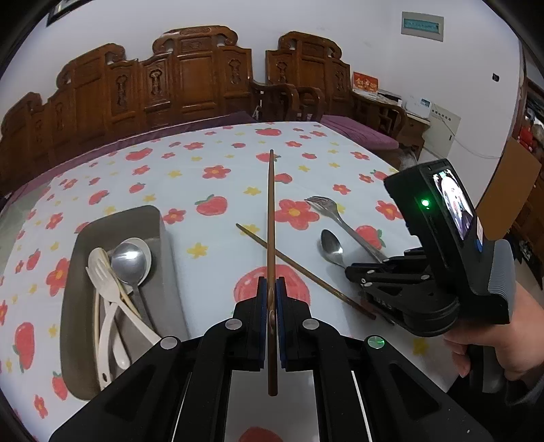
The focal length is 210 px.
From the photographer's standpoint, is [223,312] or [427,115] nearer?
[223,312]

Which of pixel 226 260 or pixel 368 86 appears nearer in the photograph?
pixel 226 260

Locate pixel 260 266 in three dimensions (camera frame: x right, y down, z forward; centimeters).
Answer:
(-1.3, 4.1, 23.8)

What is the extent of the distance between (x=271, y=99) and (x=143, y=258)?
3.133 feet

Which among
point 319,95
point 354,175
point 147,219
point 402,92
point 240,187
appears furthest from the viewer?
point 402,92

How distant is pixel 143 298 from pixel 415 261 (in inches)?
11.20

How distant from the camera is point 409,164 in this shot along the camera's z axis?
4.718 feet

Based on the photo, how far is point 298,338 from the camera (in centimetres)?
7.2

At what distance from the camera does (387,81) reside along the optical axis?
133.1 centimetres

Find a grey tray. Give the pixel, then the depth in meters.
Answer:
[153, 218], 0.227 meters

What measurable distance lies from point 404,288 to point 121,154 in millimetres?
691

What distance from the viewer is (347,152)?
51.9 cm

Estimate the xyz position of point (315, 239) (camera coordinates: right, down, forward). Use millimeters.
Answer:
(58, 12, 275)

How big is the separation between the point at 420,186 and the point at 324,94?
1572mm

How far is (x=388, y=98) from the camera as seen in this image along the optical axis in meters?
1.360

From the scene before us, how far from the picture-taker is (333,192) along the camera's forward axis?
1.189ft

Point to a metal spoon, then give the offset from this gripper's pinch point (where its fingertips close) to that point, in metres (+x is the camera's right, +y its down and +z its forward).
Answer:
[129, 262], offset (-0.156, -0.001, 0.060)

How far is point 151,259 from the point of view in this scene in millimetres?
207

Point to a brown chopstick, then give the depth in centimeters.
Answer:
(271,218), 16.9 centimeters

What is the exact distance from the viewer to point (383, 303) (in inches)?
4.98
